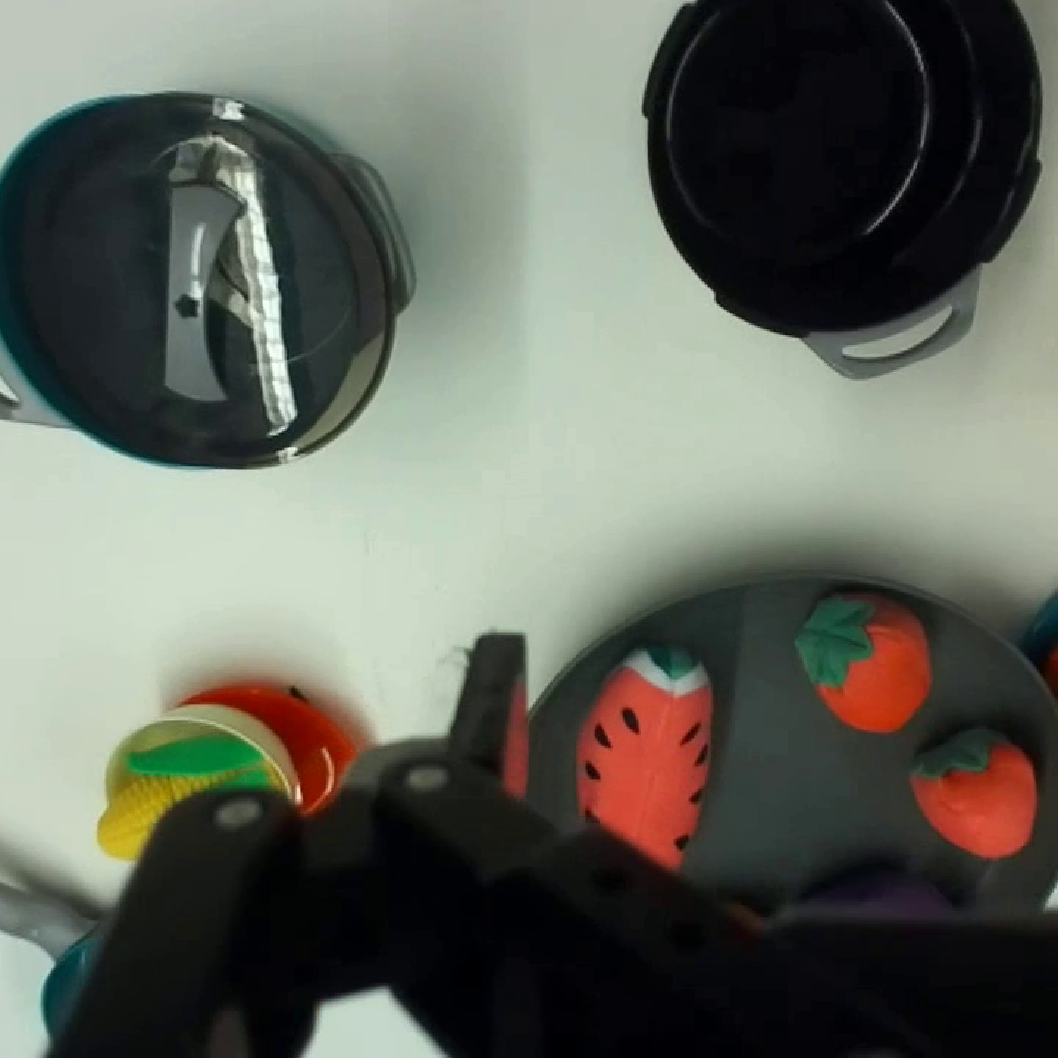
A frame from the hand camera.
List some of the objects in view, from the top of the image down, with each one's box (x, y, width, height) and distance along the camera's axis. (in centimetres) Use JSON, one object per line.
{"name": "black pot", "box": [644, 0, 396, 378], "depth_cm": 38.5}
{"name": "watermelon slice toy", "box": [795, 594, 137, 139], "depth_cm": 41.2}
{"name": "watermelon slice toy", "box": [576, 647, 137, 224], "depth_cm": 42.2}
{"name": "red strawberry toy", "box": [911, 727, 126, 133], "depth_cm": 44.1}

